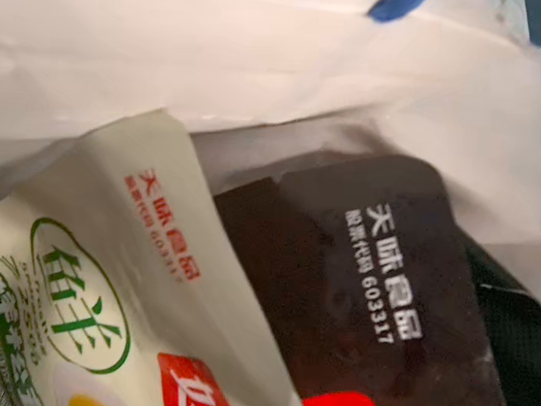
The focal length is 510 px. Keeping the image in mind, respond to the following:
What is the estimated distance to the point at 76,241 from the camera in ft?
0.456

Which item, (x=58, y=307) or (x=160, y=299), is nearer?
(x=160, y=299)

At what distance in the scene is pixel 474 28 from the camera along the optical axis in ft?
0.325

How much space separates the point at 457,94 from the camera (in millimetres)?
114

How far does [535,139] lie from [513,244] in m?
0.024

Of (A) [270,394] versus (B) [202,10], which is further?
(A) [270,394]

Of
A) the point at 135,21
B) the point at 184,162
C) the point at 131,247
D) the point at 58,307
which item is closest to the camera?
the point at 135,21

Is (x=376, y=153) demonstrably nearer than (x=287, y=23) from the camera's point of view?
No

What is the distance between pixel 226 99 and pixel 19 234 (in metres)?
0.088

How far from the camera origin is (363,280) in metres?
0.108

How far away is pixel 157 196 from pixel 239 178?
2.1 centimetres

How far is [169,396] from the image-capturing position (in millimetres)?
140

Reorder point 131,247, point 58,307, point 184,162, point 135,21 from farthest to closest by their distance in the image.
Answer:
point 58,307 > point 131,247 > point 184,162 > point 135,21

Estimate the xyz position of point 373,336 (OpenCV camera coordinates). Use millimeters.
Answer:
(22, 27, 109)

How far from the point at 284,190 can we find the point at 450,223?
0.035m

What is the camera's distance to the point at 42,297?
0.536ft

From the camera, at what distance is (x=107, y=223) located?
0.124 m

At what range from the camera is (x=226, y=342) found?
11.6cm

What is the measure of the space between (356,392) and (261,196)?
4.6cm

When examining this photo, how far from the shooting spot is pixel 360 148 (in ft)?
0.391

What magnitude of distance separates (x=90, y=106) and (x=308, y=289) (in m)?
0.056

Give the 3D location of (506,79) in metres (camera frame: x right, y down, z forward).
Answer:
(0.050, -0.024, 0.110)

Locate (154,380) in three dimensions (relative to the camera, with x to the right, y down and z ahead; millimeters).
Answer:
(-33, 47, 142)
